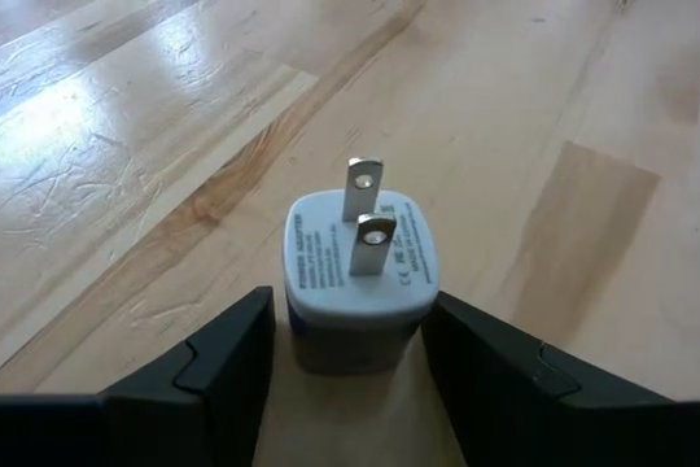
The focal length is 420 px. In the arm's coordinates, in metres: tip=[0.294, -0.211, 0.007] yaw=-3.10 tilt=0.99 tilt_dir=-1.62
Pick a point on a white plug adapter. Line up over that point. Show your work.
White plug adapter: at (358, 265)
Spot straight below the gripper: (345, 310)
Gap right in the image ≈ -0.005 m (as if seen from straight overhead; perspective puts the point's pixel right of the landing spot)
Gap up in the image ≈ -0.010 m (as if seen from straight overhead; perspective puts the point's pixel above the landing spot)
Image right, in the arm's axes = (cos(yaw), sin(yaw)) = (cos(-3.10), sin(-3.10)) = (-0.999, -0.042)
Image up, in the arm's axes = (-sin(yaw), cos(yaw)) = (0.042, -0.999)
Move = gap right * image right + gap up * image up = -0.005 * (-0.999, -0.042) + (-0.010) * (0.042, -0.999) = (0.005, 0.010) m
Goal = tip + move = (0.294, -0.211) + (0.005, 0.010) = (0.299, -0.201) m
Distance to move = sqrt(0.005^2 + 0.010^2) = 0.011 m
Lined up already (within 0.02 m)? 0.011 < 0.02, so yes
